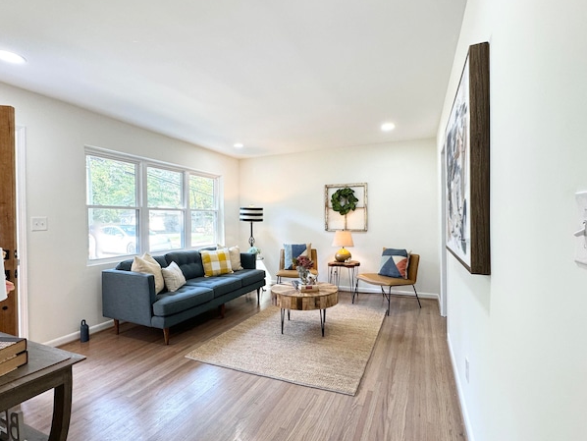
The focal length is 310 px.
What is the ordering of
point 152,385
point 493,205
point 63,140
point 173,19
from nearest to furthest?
1. point 493,205
2. point 173,19
3. point 152,385
4. point 63,140

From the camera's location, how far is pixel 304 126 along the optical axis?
13.3 feet

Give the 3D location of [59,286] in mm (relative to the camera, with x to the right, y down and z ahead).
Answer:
(-2403, 675, 3112)

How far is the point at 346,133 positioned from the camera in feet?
14.4

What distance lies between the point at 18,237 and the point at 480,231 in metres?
3.67

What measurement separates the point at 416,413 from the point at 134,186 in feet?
13.0

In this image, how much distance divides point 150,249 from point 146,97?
2.08 meters

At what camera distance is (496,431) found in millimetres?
1218

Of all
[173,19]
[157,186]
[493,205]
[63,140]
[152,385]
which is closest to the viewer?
[493,205]

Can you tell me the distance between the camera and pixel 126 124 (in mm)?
3833

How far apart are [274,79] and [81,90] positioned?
6.02 ft

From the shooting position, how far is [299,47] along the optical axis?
2.19 meters

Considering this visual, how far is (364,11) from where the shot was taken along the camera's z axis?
72.4 inches

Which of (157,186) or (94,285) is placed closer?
(94,285)

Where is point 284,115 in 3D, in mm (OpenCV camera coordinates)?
(-112, -1223, 3599)

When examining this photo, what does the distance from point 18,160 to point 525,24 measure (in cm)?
372

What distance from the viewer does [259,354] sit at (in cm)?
284

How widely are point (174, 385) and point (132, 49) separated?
2.49m

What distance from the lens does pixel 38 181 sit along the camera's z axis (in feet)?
9.70

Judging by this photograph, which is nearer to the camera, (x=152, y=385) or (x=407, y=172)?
(x=152, y=385)

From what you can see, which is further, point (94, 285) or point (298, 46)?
point (94, 285)

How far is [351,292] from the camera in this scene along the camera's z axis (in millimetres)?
5199

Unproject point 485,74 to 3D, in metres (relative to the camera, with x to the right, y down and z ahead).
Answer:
(0.81, -0.62, 1.33)
